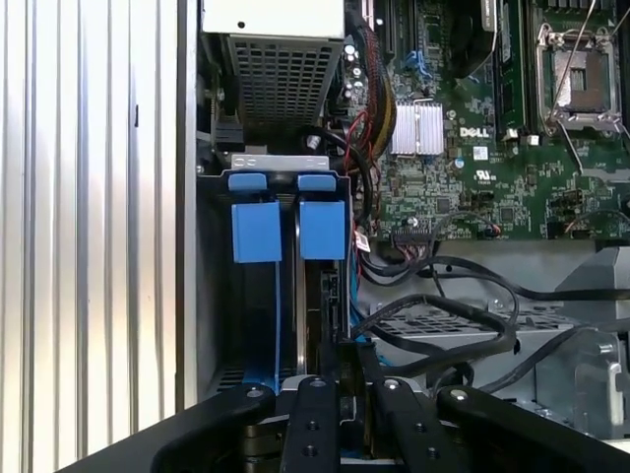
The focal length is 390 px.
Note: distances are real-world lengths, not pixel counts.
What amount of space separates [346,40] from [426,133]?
98 mm

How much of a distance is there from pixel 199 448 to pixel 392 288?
0.846ft

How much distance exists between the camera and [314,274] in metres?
0.179

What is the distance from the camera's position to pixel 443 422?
99 mm

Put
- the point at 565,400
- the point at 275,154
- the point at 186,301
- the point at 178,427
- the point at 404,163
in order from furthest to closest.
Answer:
the point at 404,163 > the point at 275,154 > the point at 565,400 > the point at 186,301 > the point at 178,427

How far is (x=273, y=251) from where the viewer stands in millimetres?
172

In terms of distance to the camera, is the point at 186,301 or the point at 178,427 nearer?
the point at 178,427

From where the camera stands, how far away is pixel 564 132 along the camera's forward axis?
33.3 cm

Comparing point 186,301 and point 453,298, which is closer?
point 186,301

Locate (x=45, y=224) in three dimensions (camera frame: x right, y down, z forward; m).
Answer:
(-0.214, -0.014, 0.307)

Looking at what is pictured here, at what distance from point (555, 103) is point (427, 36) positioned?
127mm

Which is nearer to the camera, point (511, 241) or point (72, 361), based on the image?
point (72, 361)

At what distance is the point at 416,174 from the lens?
32.3 cm

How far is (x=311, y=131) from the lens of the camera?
0.829 ft

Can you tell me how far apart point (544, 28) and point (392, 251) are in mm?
246

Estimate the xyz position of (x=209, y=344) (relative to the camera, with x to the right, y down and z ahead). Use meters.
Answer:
(-0.058, 0.057, 0.215)

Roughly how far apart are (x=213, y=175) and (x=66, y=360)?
9.22 inches

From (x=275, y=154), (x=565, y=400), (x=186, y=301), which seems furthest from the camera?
(x=275, y=154)

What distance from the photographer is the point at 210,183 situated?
0.175 meters

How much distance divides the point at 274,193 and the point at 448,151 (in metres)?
0.201

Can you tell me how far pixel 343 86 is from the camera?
1.030ft

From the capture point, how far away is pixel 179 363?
15.7 centimetres

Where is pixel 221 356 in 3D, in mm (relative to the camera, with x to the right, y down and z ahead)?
(-64, 79, 268)
